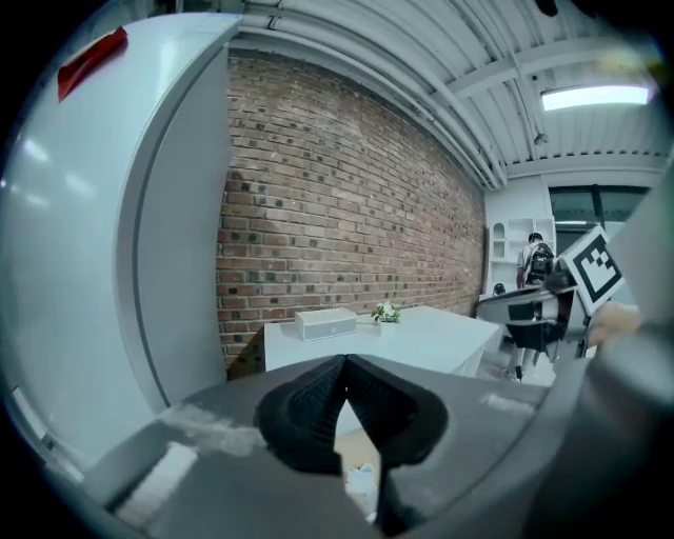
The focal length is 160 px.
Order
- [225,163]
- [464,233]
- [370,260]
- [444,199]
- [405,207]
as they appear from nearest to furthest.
[225,163] < [370,260] < [405,207] < [444,199] < [464,233]

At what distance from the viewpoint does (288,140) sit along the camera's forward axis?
663 millimetres

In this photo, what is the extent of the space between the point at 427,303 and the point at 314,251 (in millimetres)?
1092

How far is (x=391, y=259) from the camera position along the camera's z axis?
1.037 m

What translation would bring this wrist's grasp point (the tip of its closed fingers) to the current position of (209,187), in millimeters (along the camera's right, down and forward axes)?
(-381, -295, 233)

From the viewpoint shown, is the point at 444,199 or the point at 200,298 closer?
the point at 200,298

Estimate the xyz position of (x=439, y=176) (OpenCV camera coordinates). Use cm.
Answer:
(98.8, -96.4, 129.4)

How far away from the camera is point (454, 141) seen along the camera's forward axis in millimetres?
1218

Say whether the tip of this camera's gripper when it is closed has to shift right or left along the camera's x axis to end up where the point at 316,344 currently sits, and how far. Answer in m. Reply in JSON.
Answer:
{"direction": "left", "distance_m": 0.098}

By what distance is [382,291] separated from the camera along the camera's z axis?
1024mm

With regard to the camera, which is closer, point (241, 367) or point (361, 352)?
point (361, 352)

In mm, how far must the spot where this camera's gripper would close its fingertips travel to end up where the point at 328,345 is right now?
503

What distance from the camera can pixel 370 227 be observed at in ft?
3.081

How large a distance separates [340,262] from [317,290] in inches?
7.68

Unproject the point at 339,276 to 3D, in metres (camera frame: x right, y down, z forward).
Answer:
(-0.005, 0.021, 0.868)

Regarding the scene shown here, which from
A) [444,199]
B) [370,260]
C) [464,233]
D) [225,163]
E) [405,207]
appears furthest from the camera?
[464,233]

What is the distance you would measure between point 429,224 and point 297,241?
110.4 cm

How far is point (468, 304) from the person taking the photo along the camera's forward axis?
5.932ft

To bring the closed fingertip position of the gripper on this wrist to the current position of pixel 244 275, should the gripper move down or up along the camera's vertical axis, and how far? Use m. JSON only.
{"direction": "up", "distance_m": 0.041}

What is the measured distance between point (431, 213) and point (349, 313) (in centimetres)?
115.4

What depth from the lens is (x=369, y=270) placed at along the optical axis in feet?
3.143

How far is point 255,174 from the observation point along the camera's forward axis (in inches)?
24.41

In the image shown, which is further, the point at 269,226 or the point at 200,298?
the point at 269,226

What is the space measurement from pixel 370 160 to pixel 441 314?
1159 millimetres

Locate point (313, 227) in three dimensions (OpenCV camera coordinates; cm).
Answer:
(-13.7, -22.6, 77.7)

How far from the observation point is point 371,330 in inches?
28.54

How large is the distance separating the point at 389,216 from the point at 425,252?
0.489 metres
